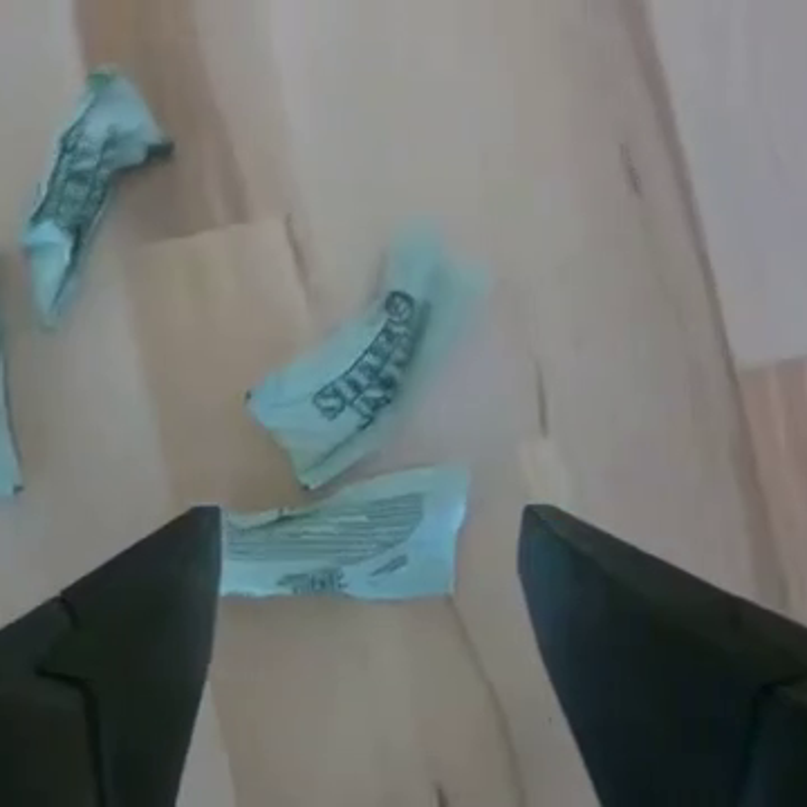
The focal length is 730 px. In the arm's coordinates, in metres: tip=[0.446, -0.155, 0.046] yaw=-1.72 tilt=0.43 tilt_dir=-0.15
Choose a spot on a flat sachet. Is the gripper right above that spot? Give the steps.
Flat sachet: at (335, 539)
Going straight down, the gripper lands at: (350, 512)
Offset right in the picture ≈ -0.003 m
Offset up in the picture ≈ -0.006 m
Picture right, in the arm's axes = (cos(yaw), sin(yaw)) = (cos(-1.72), sin(-1.72)) = (-0.149, -0.989)
Picture up, in the arm's axes = (-sin(yaw), cos(yaw)) = (0.989, -0.149)
Move = offset right × picture right + offset up × picture up = -0.003 × (-0.149, -0.989) + (-0.006) × (0.989, -0.149) = (-0.005, 0.004) m
Goal = tip + move = (0.446, -0.155) + (-0.005, 0.004) = (0.441, -0.151) m
Distance to move = √((-0.005)² + 0.004²) = 0.006 m
Lined up (within 0.02 m)? 0.006 < 0.02, so yes
